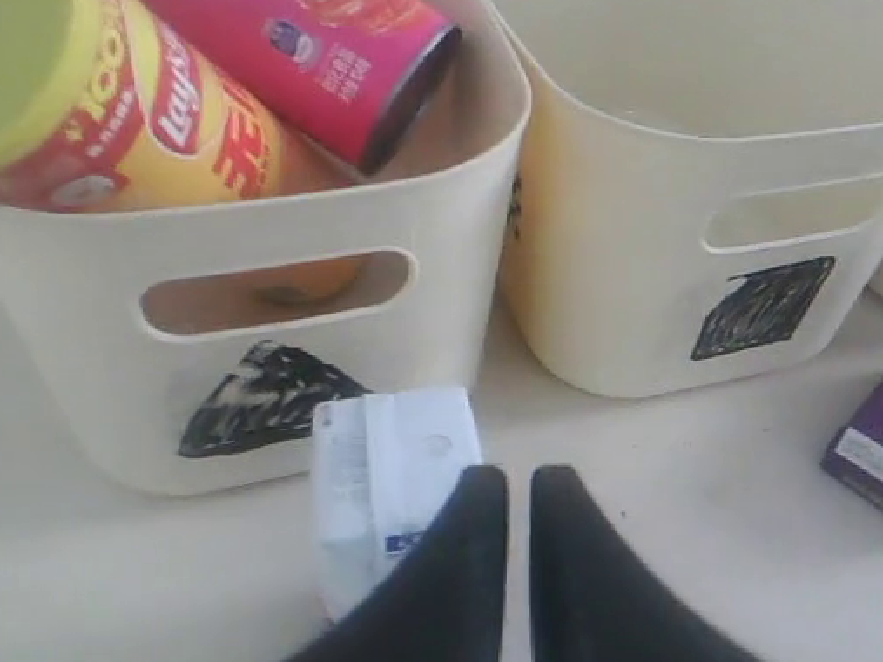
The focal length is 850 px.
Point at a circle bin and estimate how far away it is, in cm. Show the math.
Position in the image: (180, 412)
Endpoints: (52, 395), (531, 95)
Apparent size = √((531 − 52)² + (395 − 95)²) = 565 px
Real size ≈ 19.1 cm
Distance from the camera = focal length × real size ÷ apparent size = 850 × 19.1 ÷ 565 = 28.7 cm
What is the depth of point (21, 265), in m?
0.234
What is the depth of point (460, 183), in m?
0.253
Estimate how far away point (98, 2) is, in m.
0.206
